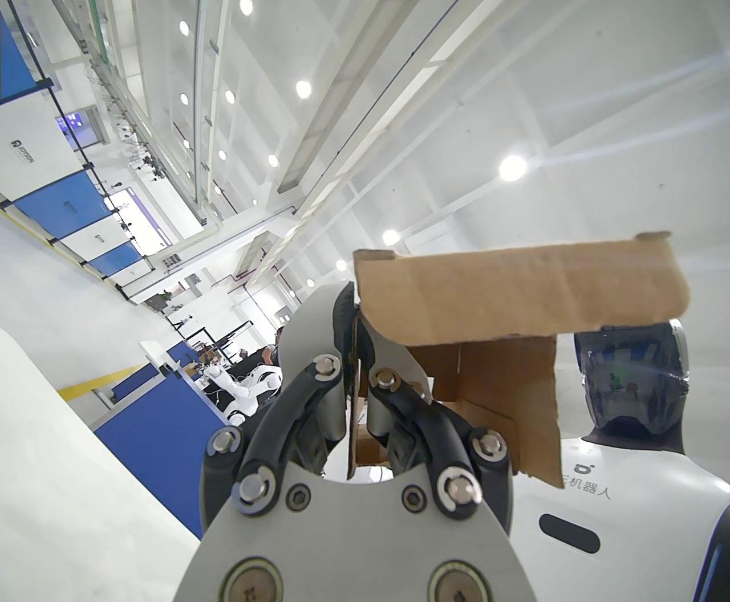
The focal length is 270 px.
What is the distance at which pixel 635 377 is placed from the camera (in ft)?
1.40

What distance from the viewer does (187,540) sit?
0.49 metres

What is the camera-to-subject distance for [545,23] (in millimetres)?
2725

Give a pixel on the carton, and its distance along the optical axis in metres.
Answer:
(514,297), 0.070 metres

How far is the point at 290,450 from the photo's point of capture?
7.0cm

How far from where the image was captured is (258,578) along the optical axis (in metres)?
0.05

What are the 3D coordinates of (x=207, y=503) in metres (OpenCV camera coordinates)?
(-0.035, 0.045, 0.061)

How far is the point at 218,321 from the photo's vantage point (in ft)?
21.35

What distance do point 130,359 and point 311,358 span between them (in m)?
4.50

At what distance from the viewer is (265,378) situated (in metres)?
2.37

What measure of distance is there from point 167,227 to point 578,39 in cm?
763.3

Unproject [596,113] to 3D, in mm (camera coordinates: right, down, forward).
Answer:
(2978, -2413, 3078)

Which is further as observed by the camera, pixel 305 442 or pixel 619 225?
pixel 619 225

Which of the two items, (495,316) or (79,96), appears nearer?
(495,316)

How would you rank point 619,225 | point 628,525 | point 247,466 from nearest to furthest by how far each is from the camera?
point 247,466, point 628,525, point 619,225

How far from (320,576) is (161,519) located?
65.5 centimetres

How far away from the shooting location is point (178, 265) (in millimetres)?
5692

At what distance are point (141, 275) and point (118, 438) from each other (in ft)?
19.34
